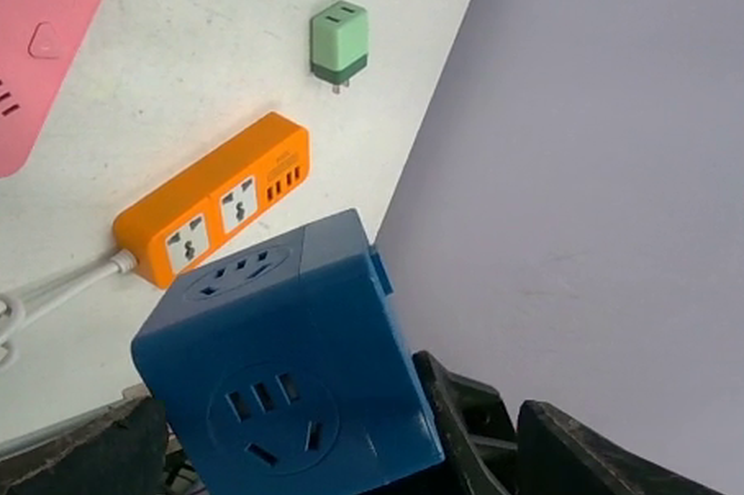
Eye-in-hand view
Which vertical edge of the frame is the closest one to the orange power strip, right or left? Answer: left
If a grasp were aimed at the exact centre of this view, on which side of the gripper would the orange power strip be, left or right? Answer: left
